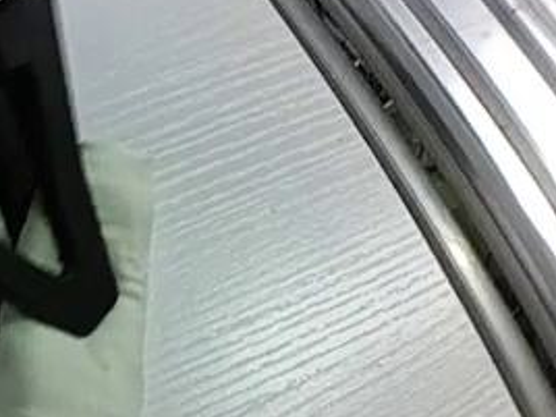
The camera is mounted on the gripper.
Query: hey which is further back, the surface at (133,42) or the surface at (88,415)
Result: the surface at (133,42)
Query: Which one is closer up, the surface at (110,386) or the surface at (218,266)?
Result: the surface at (110,386)
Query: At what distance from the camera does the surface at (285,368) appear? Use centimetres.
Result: 19.1 cm
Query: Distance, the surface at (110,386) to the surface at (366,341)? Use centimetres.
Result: 7.3 cm
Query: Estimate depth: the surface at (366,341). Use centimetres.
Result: 19.8 cm
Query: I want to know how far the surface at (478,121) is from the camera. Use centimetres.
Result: 22.3 cm
